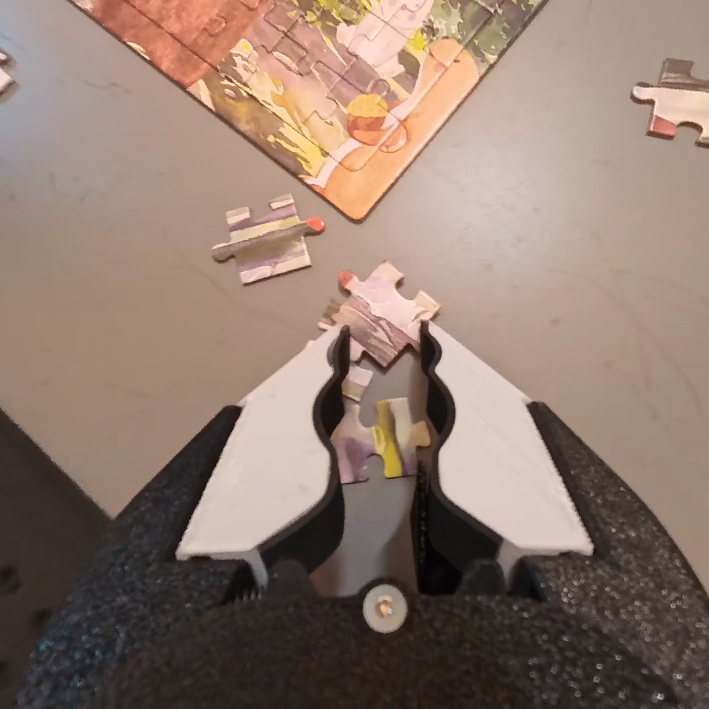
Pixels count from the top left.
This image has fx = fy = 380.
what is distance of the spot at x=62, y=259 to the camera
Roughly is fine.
Looks like 19 cm.
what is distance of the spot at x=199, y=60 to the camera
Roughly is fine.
Looks like 19 cm.
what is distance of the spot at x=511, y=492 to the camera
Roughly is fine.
Looks like 7 cm.
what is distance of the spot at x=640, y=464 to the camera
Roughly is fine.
Looks like 14 cm.
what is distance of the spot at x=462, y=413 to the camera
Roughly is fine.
Looks like 9 cm.
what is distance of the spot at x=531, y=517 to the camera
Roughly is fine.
Looks like 6 cm.
